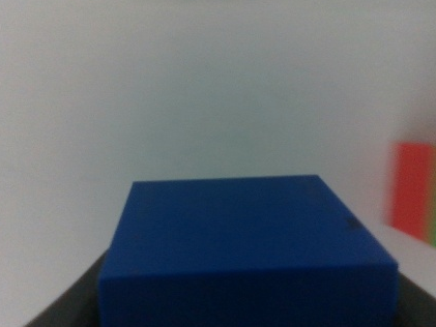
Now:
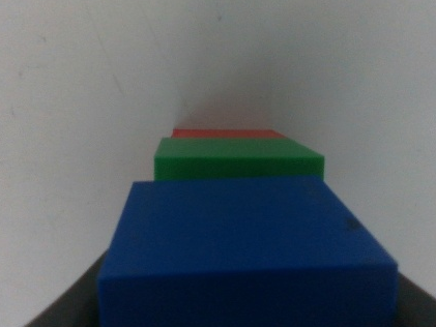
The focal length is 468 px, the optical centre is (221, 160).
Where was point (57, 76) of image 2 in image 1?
[305, 92]
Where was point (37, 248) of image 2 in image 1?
hidden
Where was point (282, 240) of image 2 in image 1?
on the gripper
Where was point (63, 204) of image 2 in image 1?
hidden
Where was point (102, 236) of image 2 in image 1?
hidden
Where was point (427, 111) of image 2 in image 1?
out of view
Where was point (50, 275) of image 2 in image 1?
hidden
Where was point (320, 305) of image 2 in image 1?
on the gripper
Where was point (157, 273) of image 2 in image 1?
on the gripper
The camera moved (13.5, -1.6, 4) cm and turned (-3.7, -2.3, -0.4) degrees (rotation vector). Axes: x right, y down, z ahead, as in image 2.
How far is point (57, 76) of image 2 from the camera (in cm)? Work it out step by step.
Same point in image 1: (305, 92)
Lens distortion: small
Corrected for the turn = (305, 92) rotated by (3.7, 2.3, 0.4) degrees = (326, 61)
Shift in x = 326 - 57 = 269 px
Pixels from centre = 326 - 221 = 105 px
Depth = (focal length · move right - pixels from centre · move ahead) / shift = (468 · 13.5 - 105 · 4) / 269 = (6318 - 420) / 269 = 5898 / 269 = 21.9 cm
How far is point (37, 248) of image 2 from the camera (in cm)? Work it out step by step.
Same point in image 1: hidden, so can't triangulate
Estimated depth ≈ 23.5 cm
